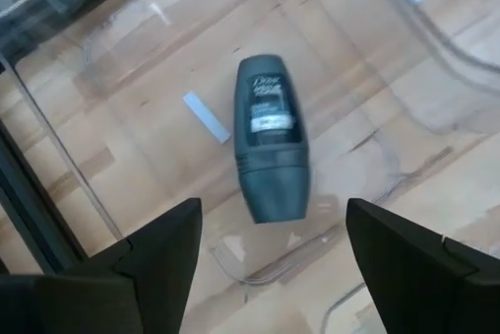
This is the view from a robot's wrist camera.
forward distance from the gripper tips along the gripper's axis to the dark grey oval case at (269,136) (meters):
0.083
